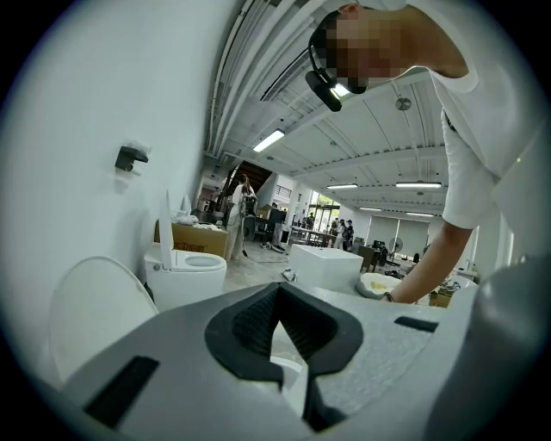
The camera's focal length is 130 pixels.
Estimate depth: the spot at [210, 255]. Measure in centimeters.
118.7 cm
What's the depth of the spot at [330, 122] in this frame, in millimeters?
1975 mm
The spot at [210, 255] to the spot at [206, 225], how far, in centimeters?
53.4 cm
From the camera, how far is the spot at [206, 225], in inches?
61.5 in
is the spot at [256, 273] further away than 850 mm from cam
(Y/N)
Y
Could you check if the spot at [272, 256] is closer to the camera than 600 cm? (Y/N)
Y
